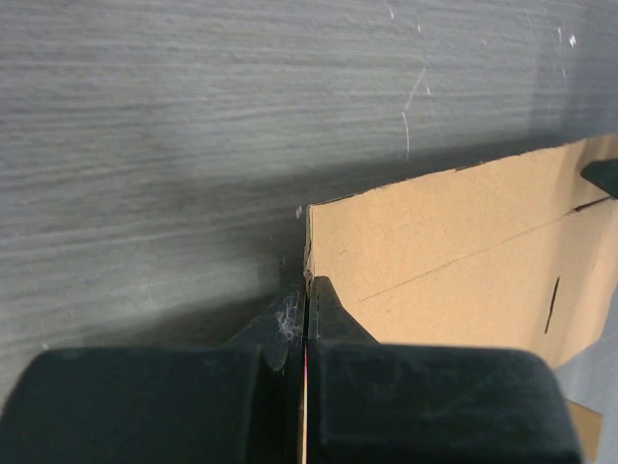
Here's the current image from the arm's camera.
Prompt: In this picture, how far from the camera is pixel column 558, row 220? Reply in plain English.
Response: Estimated at 345 mm.

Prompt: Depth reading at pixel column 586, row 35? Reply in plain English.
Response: Looks like 296 mm.

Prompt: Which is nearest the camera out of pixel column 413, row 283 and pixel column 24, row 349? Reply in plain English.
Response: Closer: pixel column 24, row 349

